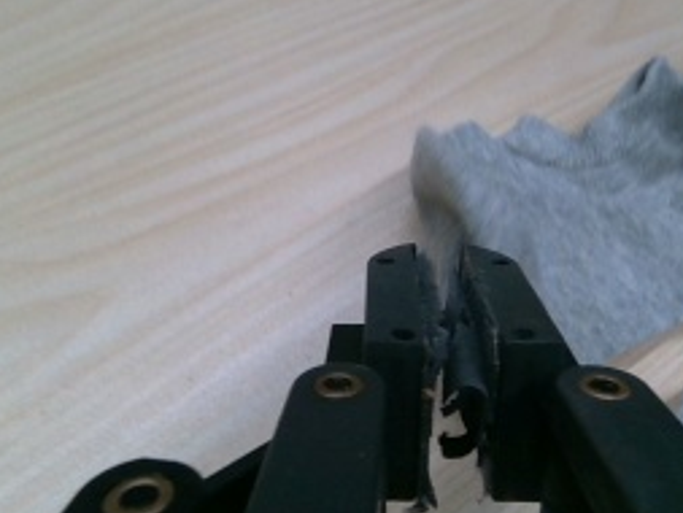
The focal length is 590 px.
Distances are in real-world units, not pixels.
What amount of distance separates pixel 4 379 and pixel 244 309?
0.056 meters

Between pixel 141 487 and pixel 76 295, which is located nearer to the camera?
pixel 141 487

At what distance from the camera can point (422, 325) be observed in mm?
82

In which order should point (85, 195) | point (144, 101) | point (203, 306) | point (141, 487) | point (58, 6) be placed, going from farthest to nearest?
point (58, 6) > point (144, 101) > point (85, 195) > point (203, 306) > point (141, 487)

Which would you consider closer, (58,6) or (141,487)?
(141,487)

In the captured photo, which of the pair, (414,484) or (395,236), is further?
(395,236)

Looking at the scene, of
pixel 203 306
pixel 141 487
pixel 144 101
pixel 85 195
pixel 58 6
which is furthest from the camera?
pixel 58 6

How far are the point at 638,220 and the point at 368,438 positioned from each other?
13.8cm

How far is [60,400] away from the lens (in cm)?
13.8

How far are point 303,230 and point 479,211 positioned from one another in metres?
0.052

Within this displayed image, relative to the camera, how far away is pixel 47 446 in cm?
13.2

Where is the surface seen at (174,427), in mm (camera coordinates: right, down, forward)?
(-37, 39, 135)

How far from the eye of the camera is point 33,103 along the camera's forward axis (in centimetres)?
19.4

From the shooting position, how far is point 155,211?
0.170 meters

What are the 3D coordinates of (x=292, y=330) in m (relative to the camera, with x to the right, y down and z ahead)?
(-0.012, 0.019, 0.149)

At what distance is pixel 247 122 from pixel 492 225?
0.300 feet

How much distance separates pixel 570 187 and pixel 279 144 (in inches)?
3.57

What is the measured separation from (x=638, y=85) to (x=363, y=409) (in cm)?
16.4

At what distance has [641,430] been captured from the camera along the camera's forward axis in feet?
0.198

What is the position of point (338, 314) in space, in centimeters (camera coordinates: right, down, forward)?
(0.0, 1.5, 15.2)

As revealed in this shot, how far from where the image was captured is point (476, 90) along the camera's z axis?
204 mm

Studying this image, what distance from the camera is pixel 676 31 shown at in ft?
0.754

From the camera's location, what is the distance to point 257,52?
0.213m
